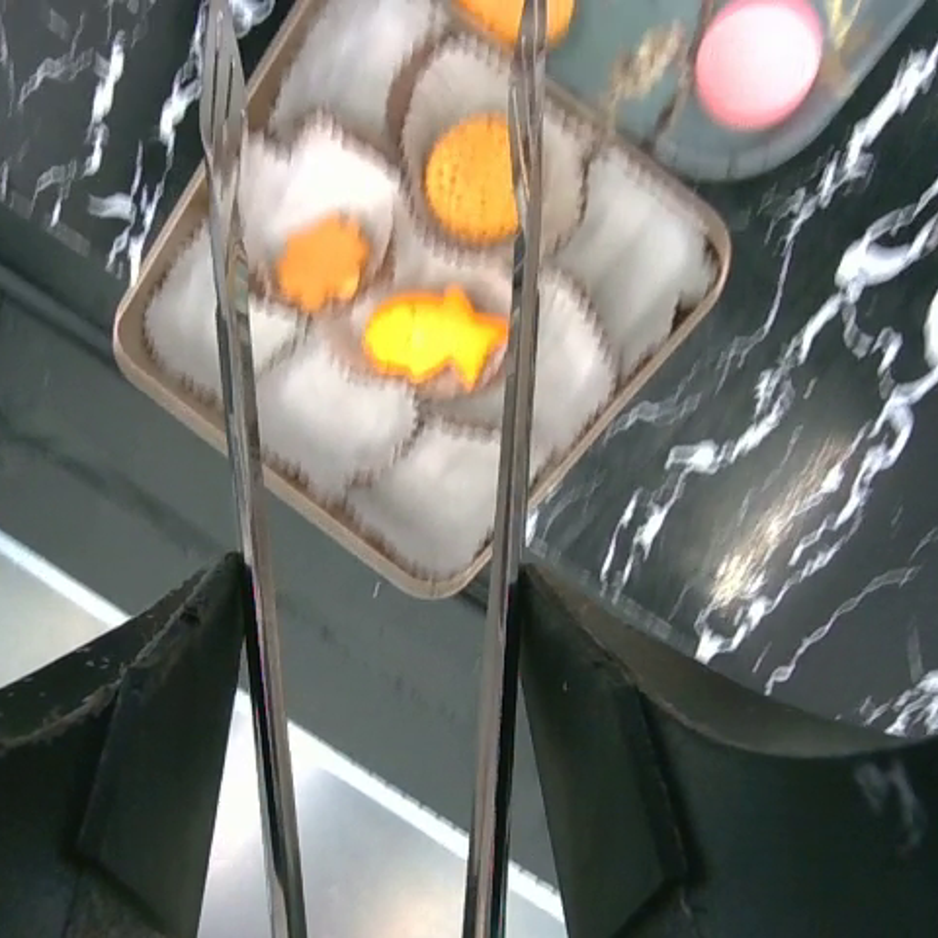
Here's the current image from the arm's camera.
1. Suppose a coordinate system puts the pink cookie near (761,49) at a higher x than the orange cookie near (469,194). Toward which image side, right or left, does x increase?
Right
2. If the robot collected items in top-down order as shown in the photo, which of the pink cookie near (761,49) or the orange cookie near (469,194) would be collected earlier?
The pink cookie
